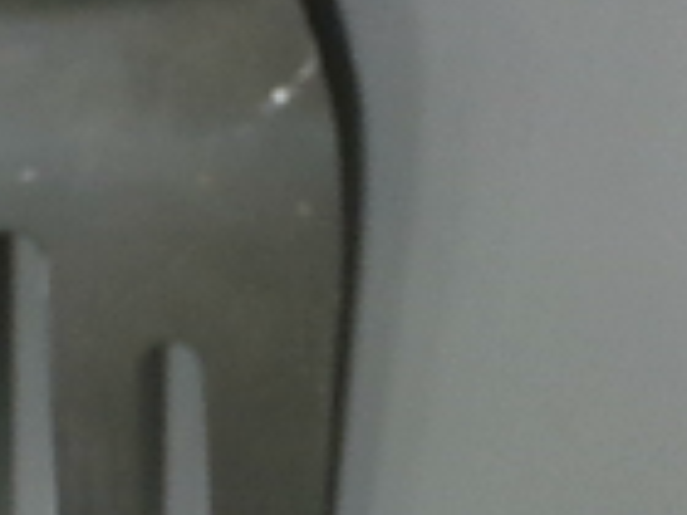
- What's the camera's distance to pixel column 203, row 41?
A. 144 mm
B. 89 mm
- B
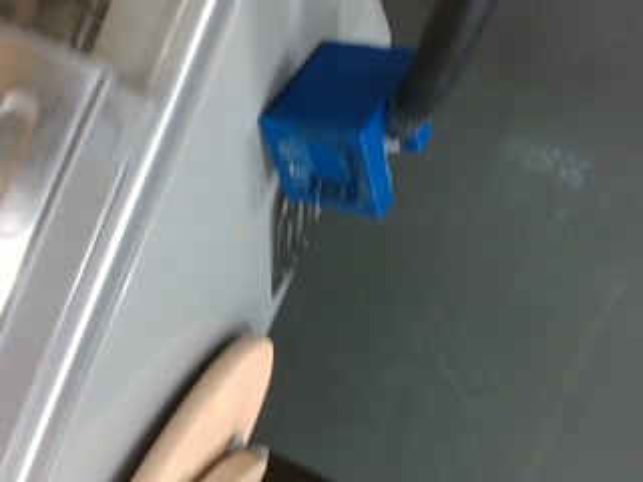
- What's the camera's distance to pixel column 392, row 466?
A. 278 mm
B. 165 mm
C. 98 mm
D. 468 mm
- D
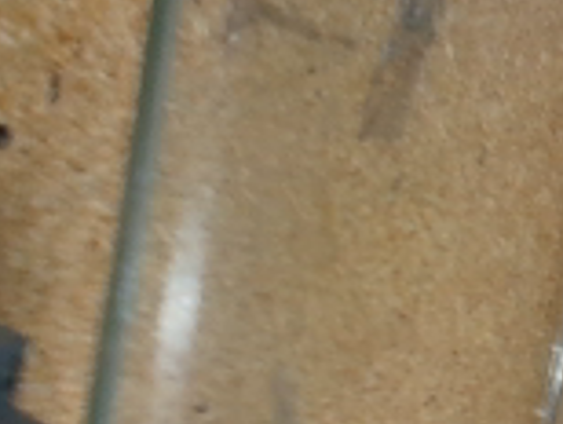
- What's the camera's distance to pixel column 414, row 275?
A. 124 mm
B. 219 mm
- B
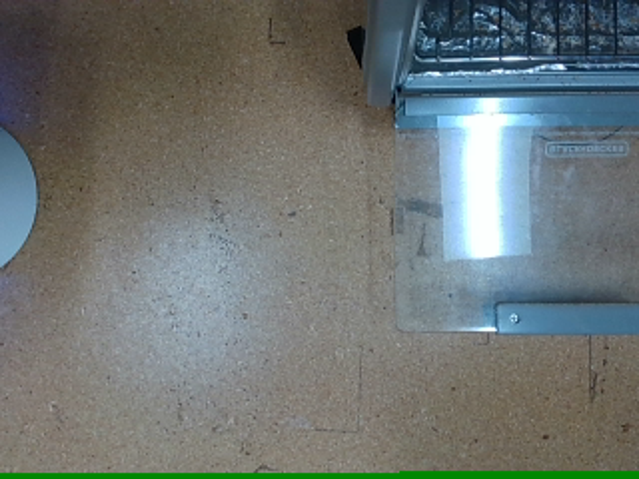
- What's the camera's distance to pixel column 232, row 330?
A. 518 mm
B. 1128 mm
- A
